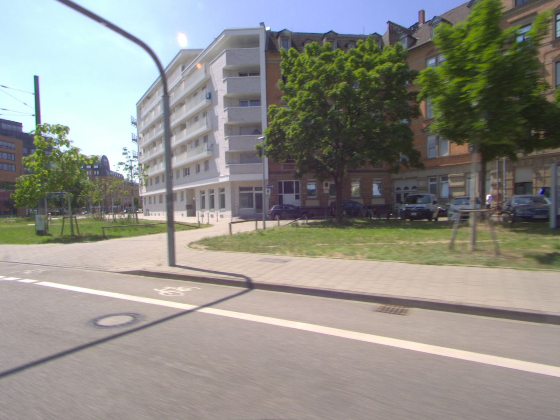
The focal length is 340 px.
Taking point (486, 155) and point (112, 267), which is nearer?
point (112, 267)

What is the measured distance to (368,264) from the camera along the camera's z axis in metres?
8.39

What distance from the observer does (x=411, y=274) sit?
720 cm

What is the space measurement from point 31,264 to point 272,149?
13.8 m

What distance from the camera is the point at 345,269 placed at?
25.8 ft

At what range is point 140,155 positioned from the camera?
67.0 metres

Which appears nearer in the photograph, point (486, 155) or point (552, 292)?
point (552, 292)

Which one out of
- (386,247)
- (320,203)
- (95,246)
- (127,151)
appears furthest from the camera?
(320,203)

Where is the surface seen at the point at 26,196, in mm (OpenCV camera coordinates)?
(-37152, -1894, 48861)

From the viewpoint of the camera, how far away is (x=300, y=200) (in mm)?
35807

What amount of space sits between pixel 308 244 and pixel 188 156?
112 feet

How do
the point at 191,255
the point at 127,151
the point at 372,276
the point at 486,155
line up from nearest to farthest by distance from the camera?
the point at 372,276
the point at 191,255
the point at 486,155
the point at 127,151

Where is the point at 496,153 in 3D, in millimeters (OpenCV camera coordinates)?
(9191, -2298, 15074)

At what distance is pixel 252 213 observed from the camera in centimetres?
3630

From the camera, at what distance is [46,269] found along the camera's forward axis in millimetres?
9375

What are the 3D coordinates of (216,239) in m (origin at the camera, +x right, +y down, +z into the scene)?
(-2.57, 1.14, 13.82)

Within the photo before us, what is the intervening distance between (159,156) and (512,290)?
56.9 metres

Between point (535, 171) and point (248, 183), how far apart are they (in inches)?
967

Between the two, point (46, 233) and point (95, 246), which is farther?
point (46, 233)

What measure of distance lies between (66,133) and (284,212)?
18.3m

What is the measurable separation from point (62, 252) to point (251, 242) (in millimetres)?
6954

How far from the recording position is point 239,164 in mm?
34961

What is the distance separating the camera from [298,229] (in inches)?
701
